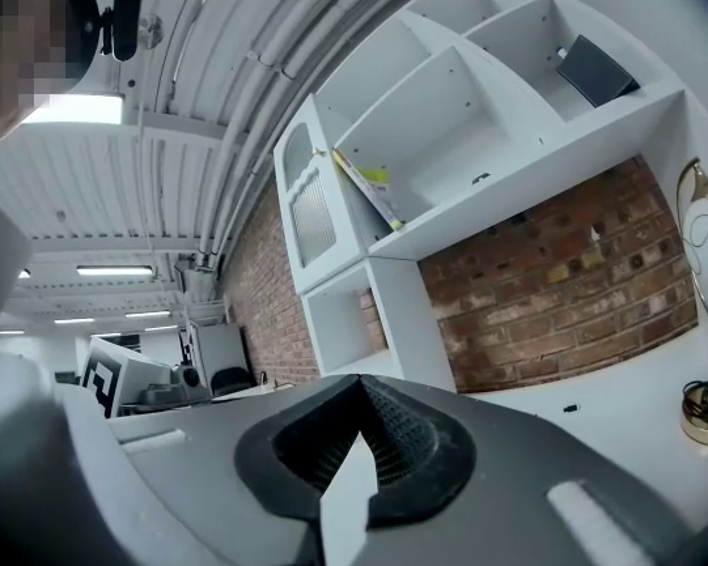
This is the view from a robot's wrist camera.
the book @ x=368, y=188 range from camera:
380 millimetres.
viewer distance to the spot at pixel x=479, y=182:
251 millimetres.
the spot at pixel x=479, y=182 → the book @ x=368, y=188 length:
212 millimetres.
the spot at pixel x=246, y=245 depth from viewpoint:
2060 millimetres.
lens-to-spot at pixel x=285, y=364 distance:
1493 millimetres.
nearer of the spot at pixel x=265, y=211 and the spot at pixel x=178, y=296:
The spot at pixel x=265, y=211.
